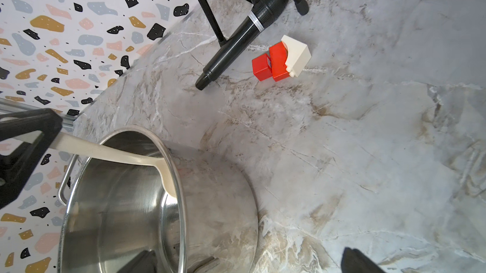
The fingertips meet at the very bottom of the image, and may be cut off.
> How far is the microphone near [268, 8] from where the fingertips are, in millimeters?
373
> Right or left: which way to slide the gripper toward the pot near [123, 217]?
left
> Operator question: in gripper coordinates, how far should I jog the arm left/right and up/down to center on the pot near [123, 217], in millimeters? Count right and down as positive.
(-226, 169)
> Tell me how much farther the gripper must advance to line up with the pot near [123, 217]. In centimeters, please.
19.3
